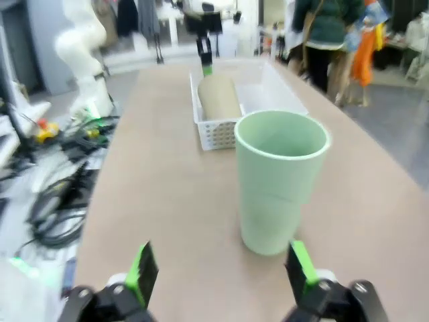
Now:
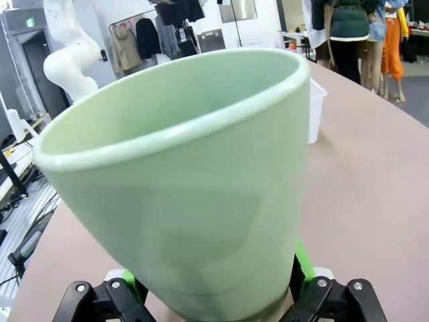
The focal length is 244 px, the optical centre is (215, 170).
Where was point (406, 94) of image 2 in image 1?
[369, 101]
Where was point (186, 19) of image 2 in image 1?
[208, 31]
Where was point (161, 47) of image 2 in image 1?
[140, 26]
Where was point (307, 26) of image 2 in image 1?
[285, 27]
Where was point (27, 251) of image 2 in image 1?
[44, 216]
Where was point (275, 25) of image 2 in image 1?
[253, 19]
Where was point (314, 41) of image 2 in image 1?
[290, 42]
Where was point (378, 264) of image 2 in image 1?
[334, 212]
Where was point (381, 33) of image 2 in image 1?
[354, 44]
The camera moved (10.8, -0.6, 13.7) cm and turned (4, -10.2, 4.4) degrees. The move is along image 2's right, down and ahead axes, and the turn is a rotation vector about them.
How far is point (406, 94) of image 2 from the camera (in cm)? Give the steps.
Same point in image 1: (369, 101)
Lens distortion: too large to triangulate
Estimated depth ≈ 211.6 cm
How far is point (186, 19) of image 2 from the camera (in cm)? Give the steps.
Same point in image 1: (208, 31)
Lens distortion: too large to triangulate
Estimated depth ≈ 39.2 cm
